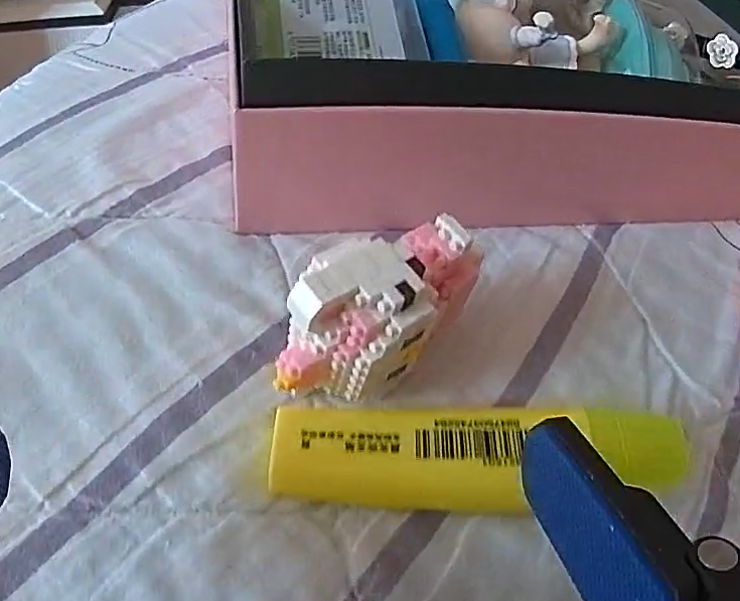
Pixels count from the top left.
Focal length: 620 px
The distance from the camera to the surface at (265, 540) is 0.124 m.
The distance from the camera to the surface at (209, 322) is 0.159 m.
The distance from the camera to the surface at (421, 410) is 0.141 m.
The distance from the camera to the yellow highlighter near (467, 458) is 0.132 m.
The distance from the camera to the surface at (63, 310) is 0.153 m.
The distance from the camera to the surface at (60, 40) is 0.909 m.
